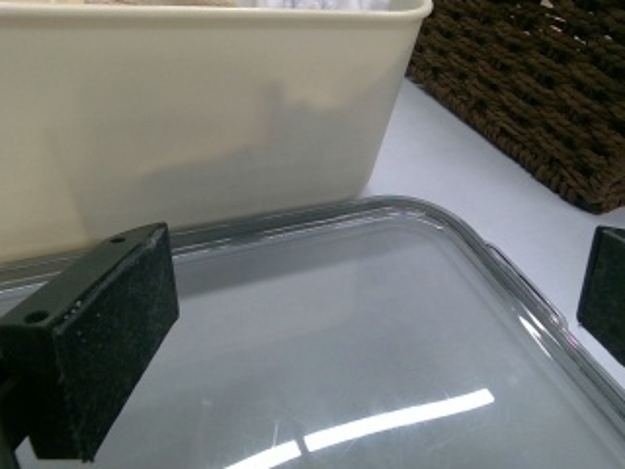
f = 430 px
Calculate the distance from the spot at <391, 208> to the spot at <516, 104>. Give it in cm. 9.6 centimetres
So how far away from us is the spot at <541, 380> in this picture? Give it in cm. 12.2 centimetres
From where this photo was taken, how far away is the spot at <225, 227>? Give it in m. 0.154 metres
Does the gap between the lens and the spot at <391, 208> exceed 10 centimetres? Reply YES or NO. YES
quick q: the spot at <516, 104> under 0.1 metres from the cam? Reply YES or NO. NO
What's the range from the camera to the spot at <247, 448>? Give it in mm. 102 millimetres
